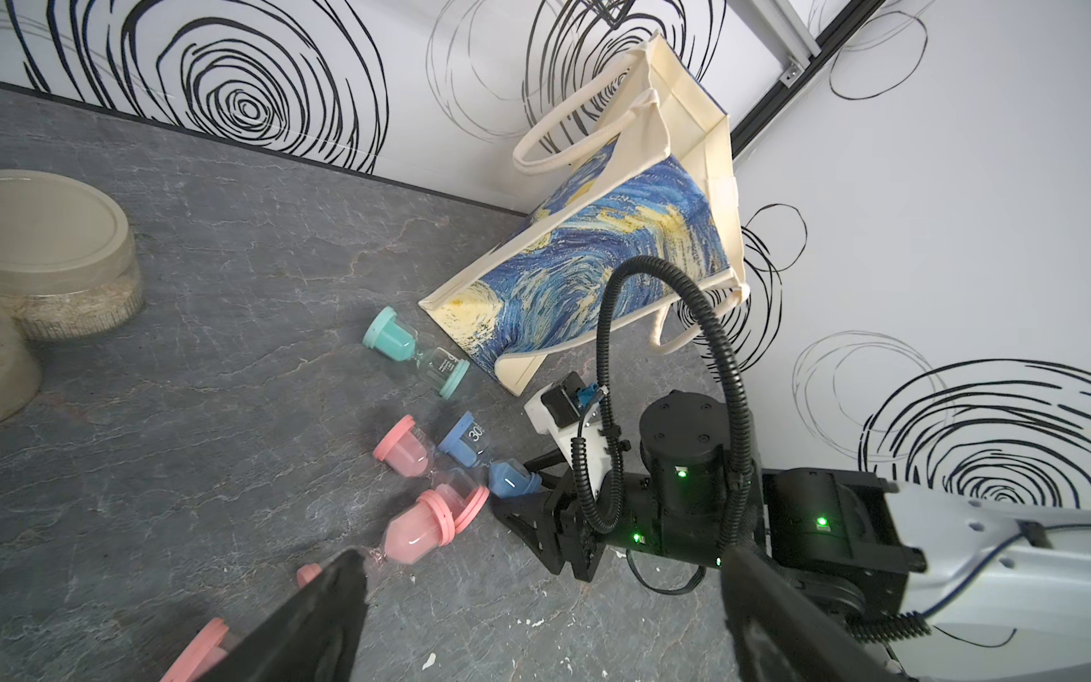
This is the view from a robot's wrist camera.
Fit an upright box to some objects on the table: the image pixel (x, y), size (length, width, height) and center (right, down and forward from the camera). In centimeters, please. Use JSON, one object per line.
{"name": "clear plastic jar", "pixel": [467, 443], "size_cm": [6.7, 3.9, 4.2], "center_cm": [-7.4, 9.4, 37.1]}

